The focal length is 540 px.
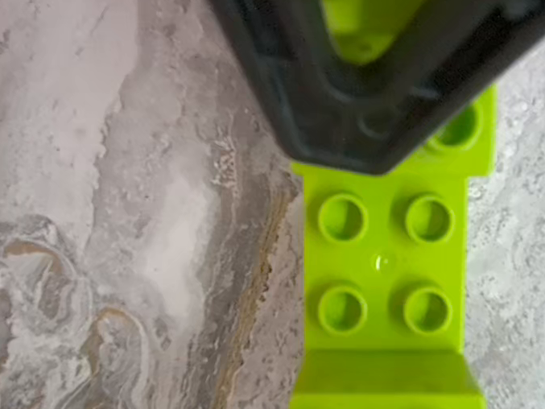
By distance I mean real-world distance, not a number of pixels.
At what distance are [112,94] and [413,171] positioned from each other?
3.49 inches

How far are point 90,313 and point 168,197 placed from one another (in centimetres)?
3.5

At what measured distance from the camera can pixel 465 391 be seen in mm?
81

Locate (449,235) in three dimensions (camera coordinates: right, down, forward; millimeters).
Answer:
(31, 5, 90)

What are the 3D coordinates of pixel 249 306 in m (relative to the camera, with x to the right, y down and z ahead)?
(-0.005, 0.025, 0.147)

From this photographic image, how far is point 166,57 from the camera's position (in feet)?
0.485

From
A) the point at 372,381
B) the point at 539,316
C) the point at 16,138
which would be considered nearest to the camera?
the point at 372,381

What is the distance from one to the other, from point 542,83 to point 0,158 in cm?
14.0

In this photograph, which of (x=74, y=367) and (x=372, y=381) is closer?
(x=372, y=381)

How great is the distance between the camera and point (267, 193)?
0.145 meters

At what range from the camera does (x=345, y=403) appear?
0.083 metres

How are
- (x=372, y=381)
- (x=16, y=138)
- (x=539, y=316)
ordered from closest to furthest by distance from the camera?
1. (x=372, y=381)
2. (x=539, y=316)
3. (x=16, y=138)

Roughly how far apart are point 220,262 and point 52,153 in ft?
0.160

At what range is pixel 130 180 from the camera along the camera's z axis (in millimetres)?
151

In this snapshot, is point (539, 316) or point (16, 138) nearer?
point (539, 316)

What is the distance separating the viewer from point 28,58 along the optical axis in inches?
6.04

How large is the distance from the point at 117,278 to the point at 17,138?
41mm

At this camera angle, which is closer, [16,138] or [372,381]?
[372,381]

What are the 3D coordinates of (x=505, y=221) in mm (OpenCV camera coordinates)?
(62, 4, 135)

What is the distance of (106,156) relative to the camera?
151 mm

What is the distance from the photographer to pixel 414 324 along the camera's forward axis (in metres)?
0.093

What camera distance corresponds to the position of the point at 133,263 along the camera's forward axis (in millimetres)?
151
